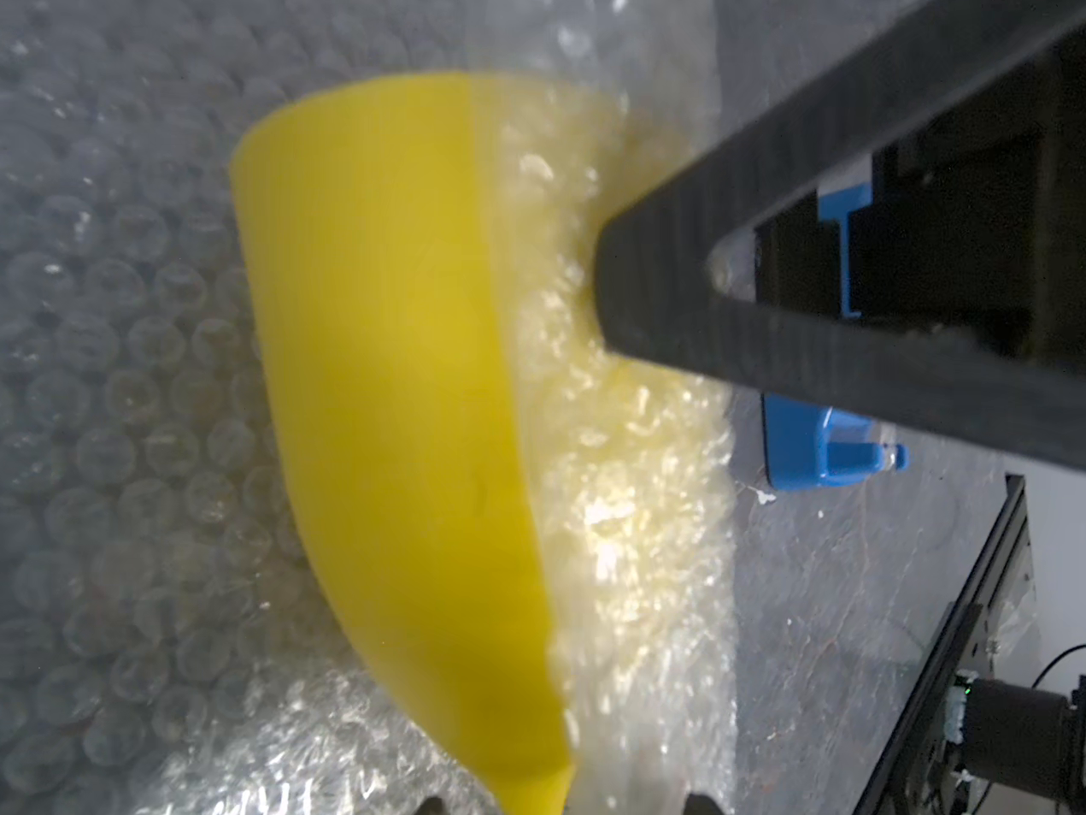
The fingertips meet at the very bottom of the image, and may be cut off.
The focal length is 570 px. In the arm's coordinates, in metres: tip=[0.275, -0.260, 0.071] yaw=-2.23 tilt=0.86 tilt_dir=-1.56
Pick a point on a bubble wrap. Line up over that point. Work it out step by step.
Bubble wrap: pixel (89, 770)
Going straight down, the gripper lands at: (565, 812)
Error right in the picture ≈ -0.058 m
Error up in the picture ≈ 0.003 m
Picture right, in the arm's axes = (cos(yaw), sin(yaw)) = (cos(-2.23), sin(-2.23)) = (-0.612, -0.790)
Picture up, in the arm's axes = (-sin(yaw), cos(yaw)) = (0.790, -0.612)
Move = error right · picture right + error up · picture up = -0.058 · (-0.612, -0.790) + 0.003 · (0.790, -0.612) = (0.038, 0.044) m
New position = tip + move = (0.275, -0.260) + (0.038, 0.044) = (0.313, -0.216) m
Distance to move = √(0.038² + 0.044²) = 0.058 m
Lined up already (within 0.02 m)? 0.058 ≥ 0.02, so no
